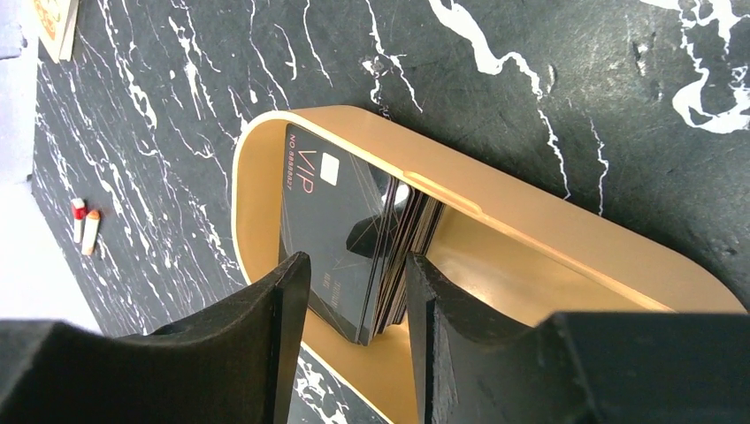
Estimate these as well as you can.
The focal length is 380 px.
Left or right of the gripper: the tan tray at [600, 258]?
right
